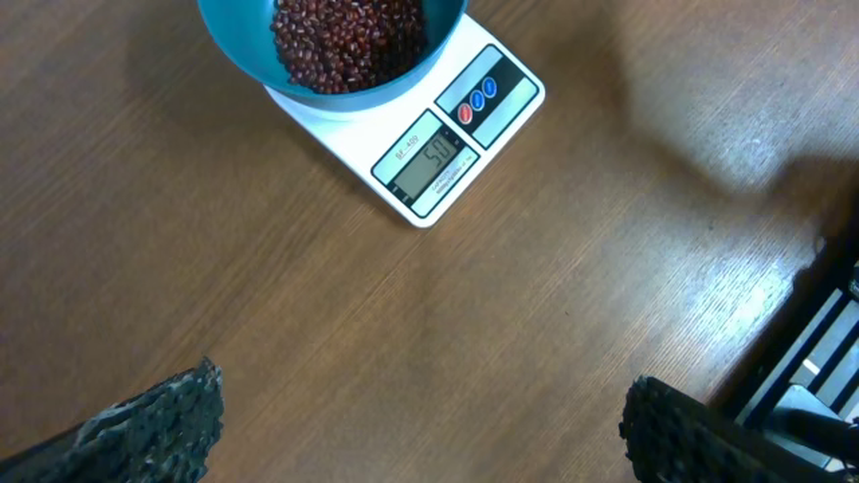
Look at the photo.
**Question:** In which lateral direction, left or right, does the blue bowl at (236, 19) sit relative to the gripper?
**Answer:** left

**Question:** What's the remaining forward stroke to the blue bowl at (236, 19)? Measure in m.
**Answer:** 0.251

**Question:** Is 0.6 m more than the distance from the fingertips to the white scale at (419, 142)? (Y/N)
**Answer:** Y

**Question:** In the tool frame, what's the up-or-down component of the offset to the blue bowl at (236, 19) from the tool axis? Measure in m. Count down as positive.
**Answer:** -0.079

